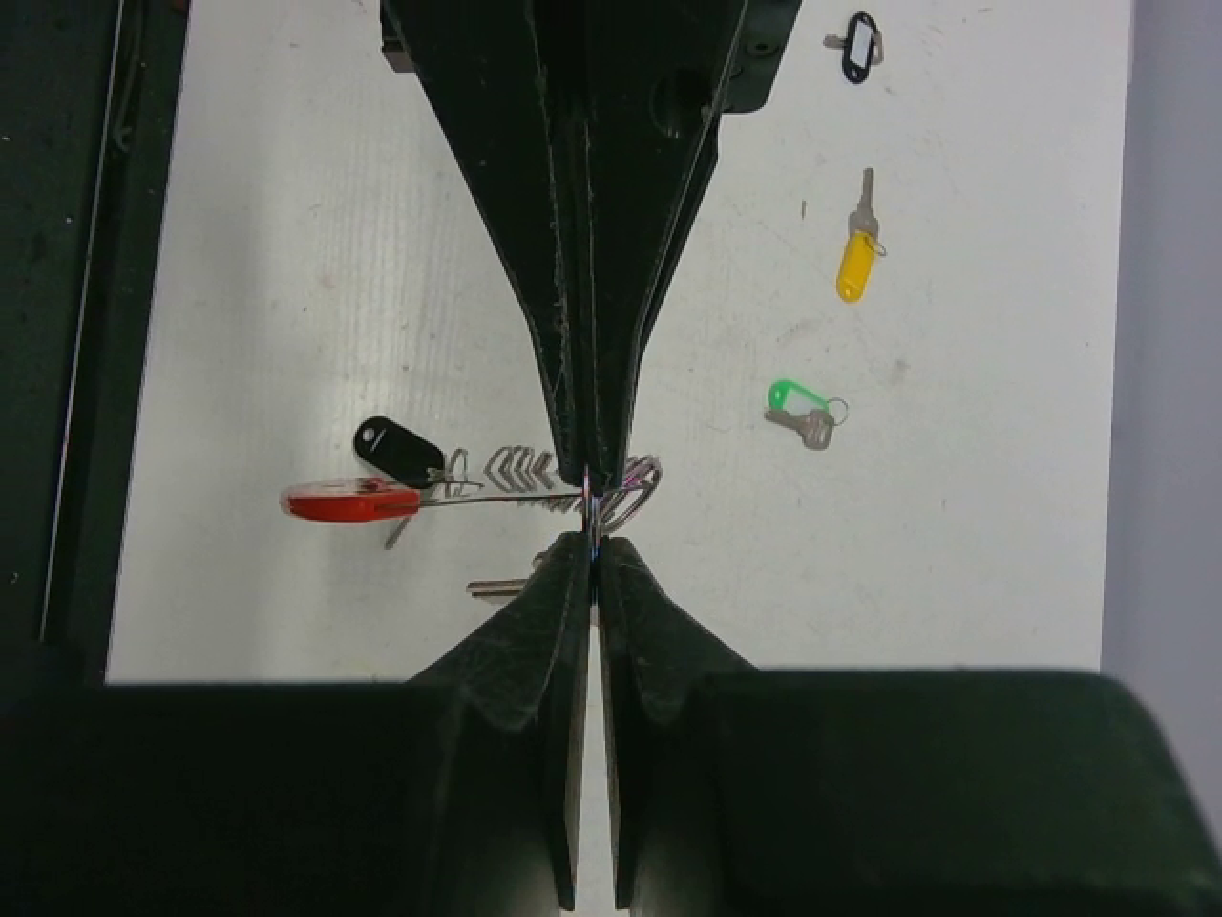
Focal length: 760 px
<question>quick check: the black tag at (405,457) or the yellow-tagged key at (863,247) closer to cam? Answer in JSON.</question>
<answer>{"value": "black tag"}</answer>
